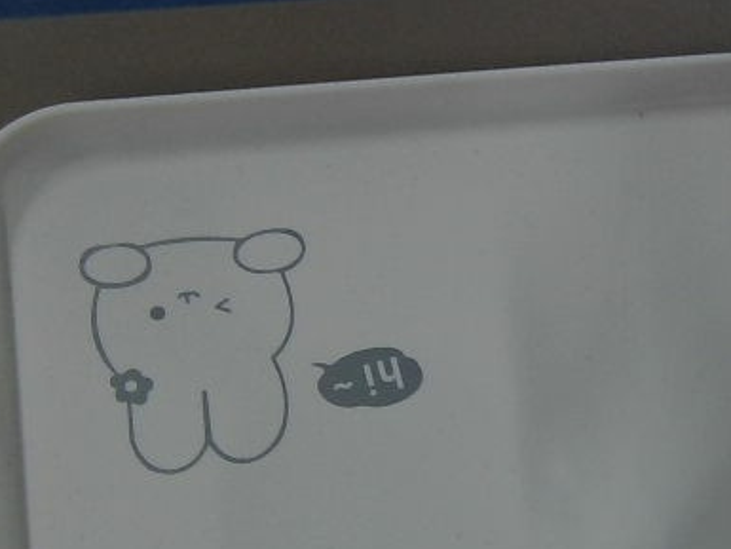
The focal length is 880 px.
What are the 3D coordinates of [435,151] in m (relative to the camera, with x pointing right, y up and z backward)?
(0.020, 0.035, -0.253)

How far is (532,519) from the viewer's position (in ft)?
0.77

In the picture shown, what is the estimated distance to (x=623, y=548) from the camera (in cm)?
23.3

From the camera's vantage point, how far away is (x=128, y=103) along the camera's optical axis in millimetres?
244

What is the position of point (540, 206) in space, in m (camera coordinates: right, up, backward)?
(0.050, 0.020, -0.250)

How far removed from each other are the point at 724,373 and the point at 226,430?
140mm

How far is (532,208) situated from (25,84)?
145mm

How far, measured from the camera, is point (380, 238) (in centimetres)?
24.9

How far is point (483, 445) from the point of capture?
0.24 meters

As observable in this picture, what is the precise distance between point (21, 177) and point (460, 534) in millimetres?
152

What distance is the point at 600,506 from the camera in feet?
0.77

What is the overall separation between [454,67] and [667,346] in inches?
3.98

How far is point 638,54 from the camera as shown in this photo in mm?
260

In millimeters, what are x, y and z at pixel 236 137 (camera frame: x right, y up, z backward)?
(-35, 38, -252)

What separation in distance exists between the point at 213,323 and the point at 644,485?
127mm

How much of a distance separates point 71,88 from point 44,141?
0.02 metres

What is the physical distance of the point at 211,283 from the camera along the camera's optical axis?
9.70 inches

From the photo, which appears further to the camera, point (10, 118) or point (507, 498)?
point (10, 118)

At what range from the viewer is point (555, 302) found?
245 millimetres

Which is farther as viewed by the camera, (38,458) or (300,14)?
(300,14)
